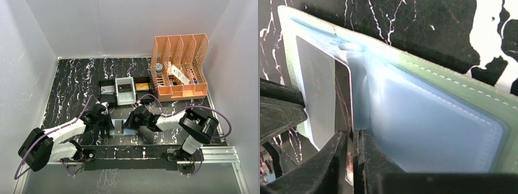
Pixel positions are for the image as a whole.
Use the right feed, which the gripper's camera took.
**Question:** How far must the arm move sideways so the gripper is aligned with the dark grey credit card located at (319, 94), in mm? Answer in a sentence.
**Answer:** The lateral offset of the dark grey credit card located at (319, 94) from the gripper fingertips is 20 millimetres left.

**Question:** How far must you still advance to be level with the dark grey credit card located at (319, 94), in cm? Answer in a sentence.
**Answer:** The dark grey credit card located at (319, 94) lies ahead of the gripper tips, along the gripper axis, by 3.5 centimetres.

